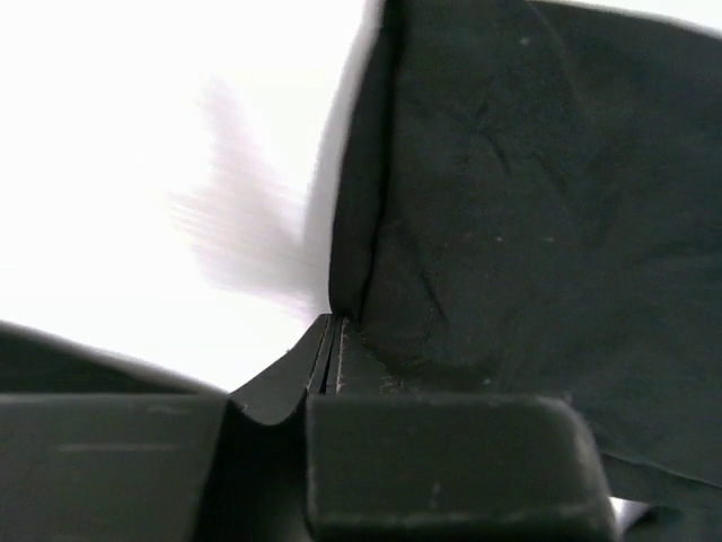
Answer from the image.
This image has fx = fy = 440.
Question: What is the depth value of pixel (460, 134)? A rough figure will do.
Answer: roughly 150 mm

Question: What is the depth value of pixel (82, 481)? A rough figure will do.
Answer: roughly 29 mm

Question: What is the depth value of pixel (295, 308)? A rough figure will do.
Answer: roughly 175 mm

